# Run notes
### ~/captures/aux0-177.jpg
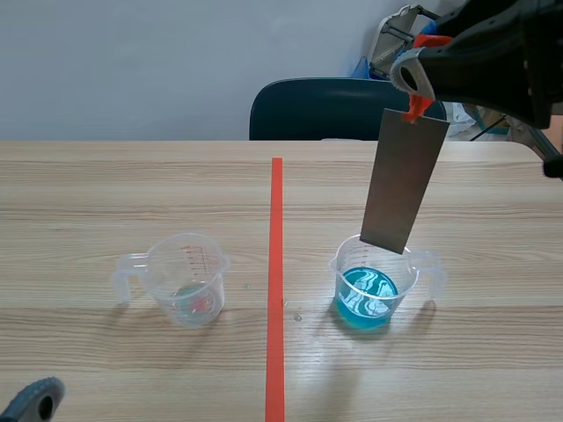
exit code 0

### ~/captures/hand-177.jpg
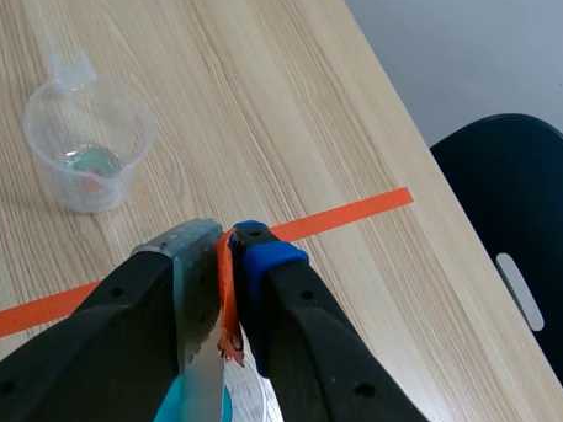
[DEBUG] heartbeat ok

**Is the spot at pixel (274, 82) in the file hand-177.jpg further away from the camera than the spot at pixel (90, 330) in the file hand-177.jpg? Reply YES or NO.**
YES.

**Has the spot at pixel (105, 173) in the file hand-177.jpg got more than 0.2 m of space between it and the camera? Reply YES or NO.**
YES.

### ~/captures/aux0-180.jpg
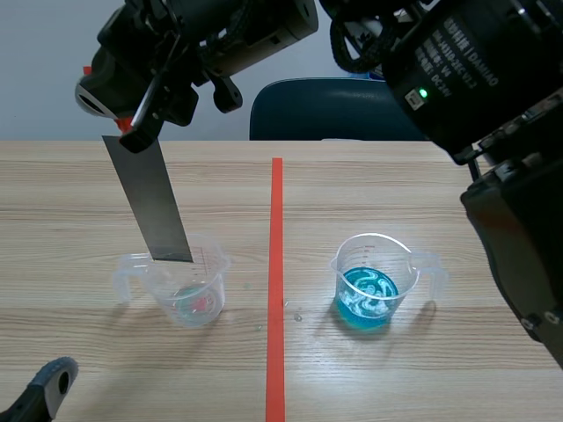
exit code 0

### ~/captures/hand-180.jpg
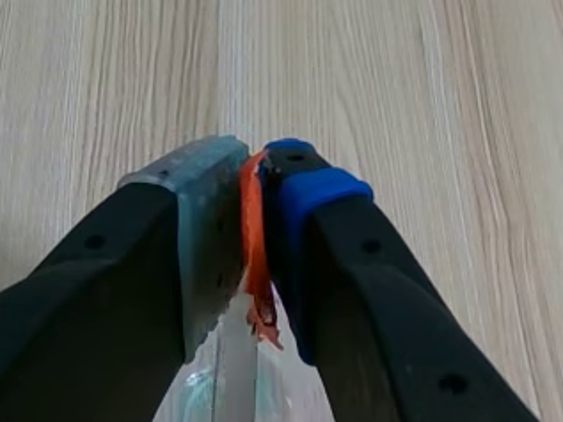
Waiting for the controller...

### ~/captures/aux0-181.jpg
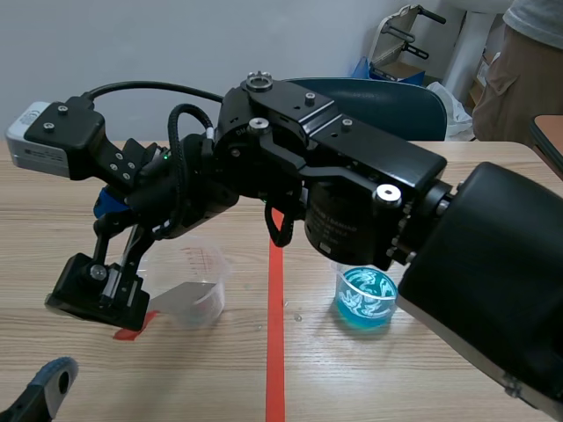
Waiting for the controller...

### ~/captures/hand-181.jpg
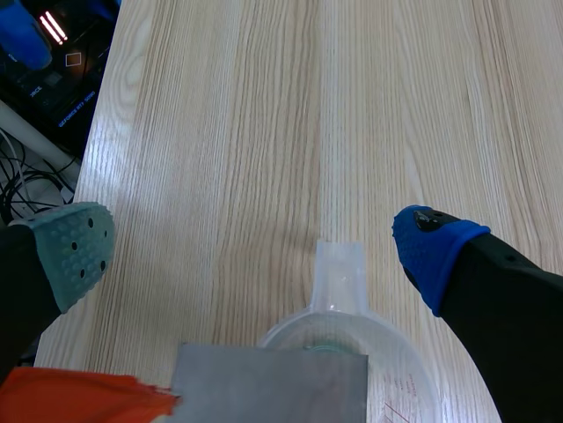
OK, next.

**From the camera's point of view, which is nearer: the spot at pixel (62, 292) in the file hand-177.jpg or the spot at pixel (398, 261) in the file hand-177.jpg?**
spot at pixel (62, 292) in the file hand-177.jpg

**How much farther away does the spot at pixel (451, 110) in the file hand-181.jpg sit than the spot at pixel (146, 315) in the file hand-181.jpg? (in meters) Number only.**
0.067

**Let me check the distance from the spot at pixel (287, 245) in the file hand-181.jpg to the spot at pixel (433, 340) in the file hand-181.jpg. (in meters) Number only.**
0.133

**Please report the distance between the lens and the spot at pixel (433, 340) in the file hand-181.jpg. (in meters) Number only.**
0.259

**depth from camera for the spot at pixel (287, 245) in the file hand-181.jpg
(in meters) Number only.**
0.280

